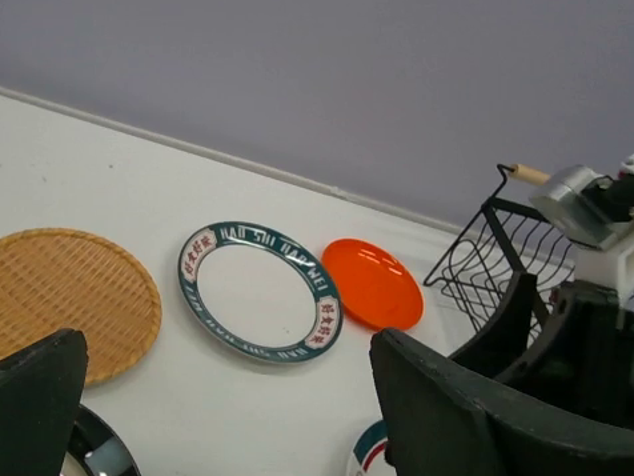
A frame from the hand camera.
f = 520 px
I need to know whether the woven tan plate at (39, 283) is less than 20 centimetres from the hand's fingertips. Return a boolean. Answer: False
